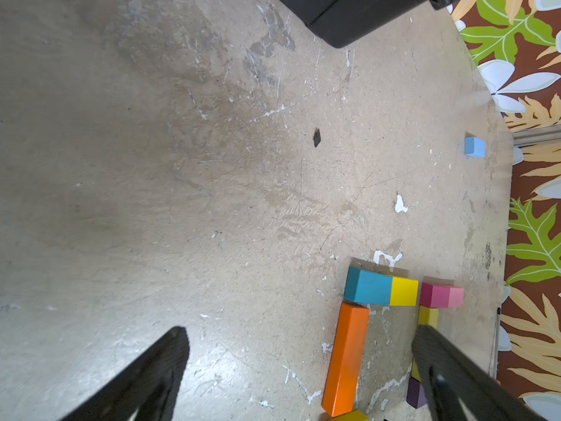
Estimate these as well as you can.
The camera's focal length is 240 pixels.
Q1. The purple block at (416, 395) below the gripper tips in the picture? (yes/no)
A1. Yes

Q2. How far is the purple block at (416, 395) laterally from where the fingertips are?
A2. 0.146 m right

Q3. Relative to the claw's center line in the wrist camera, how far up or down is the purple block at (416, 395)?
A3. 0.258 m down

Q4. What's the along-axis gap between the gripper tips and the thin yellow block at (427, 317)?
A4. 0.162 m

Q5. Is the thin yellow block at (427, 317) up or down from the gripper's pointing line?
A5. Down

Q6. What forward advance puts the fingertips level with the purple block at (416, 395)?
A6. 0.109 m

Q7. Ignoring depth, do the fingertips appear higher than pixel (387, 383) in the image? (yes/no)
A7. Yes

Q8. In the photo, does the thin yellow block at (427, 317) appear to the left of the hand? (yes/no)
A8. No

